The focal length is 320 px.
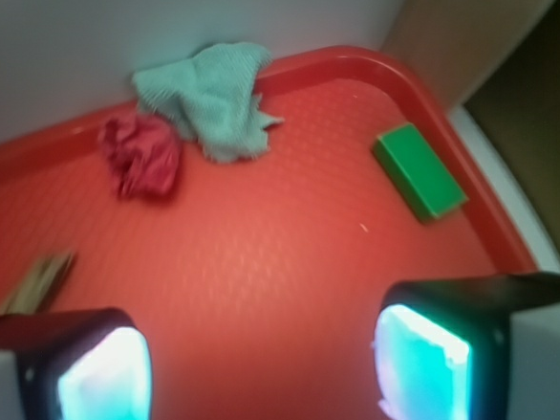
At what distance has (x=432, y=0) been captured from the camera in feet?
0.631

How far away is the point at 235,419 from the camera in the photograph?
157 millimetres

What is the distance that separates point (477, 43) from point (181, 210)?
202 millimetres

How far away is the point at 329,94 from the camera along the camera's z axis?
233 mm

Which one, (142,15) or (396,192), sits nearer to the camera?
(142,15)

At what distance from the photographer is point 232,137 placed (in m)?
0.185

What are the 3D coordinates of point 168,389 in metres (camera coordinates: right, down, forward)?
(-0.058, 0.095, 0.158)

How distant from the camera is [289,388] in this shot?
16.6cm

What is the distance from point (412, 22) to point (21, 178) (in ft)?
0.913

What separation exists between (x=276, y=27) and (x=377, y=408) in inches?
9.07

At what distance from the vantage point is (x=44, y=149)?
0.180m

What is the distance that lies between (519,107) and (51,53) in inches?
11.30

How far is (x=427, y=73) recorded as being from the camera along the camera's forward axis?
0.220 metres

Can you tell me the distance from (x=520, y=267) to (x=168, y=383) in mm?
217

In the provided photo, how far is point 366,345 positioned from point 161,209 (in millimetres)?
145

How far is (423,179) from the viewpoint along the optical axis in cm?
20.2

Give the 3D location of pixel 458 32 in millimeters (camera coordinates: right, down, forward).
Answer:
(109, -108, 187)

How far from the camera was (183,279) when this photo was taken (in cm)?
17.8

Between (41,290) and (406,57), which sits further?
(406,57)

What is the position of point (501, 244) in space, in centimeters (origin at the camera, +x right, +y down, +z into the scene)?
(14.1, 2.2, 19.8)
